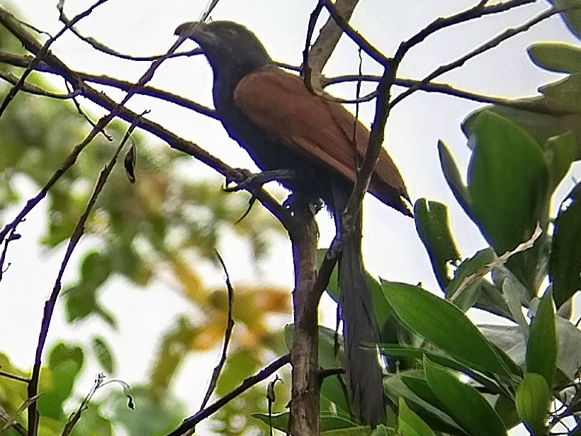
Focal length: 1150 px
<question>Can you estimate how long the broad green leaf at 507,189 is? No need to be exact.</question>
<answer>15 cm</answer>
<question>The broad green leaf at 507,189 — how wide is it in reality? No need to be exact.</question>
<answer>7 cm</answer>
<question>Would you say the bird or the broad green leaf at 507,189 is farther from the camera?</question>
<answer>the bird</answer>
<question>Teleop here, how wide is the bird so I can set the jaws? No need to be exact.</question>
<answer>11 cm</answer>
